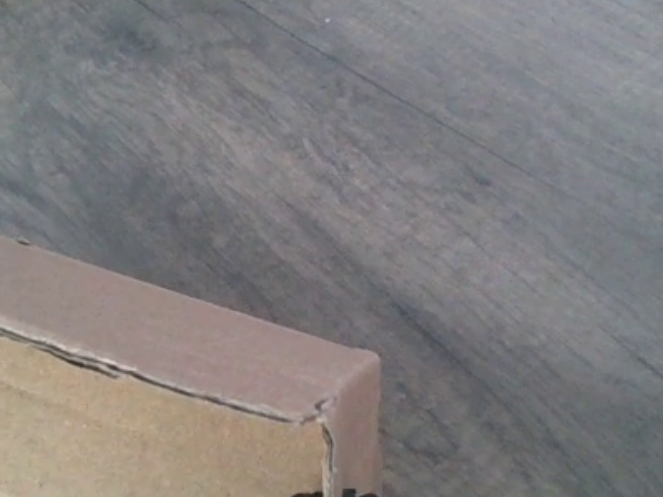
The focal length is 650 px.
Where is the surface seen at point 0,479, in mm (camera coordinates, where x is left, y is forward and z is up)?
(69, 131, -48)

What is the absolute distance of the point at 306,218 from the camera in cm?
24.8

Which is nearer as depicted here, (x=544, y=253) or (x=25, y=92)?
(x=544, y=253)

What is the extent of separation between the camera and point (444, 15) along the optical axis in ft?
1.000

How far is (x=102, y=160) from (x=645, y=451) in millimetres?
227

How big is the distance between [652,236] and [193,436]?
0.612ft

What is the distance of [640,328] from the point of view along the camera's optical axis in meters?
0.217

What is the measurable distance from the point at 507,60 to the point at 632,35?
5.7 centimetres

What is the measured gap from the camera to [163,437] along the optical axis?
12.5 centimetres

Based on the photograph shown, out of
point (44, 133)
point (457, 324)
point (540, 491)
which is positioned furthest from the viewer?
point (44, 133)

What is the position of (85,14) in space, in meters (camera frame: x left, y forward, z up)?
(0.119, 0.318, 0.113)

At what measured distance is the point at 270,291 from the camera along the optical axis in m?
0.232

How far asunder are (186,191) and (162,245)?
0.025 m

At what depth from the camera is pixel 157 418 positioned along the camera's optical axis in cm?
12.6

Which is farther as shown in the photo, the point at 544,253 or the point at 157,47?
the point at 157,47

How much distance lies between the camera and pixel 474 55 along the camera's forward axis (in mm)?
290

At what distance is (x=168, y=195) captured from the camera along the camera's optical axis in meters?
0.257
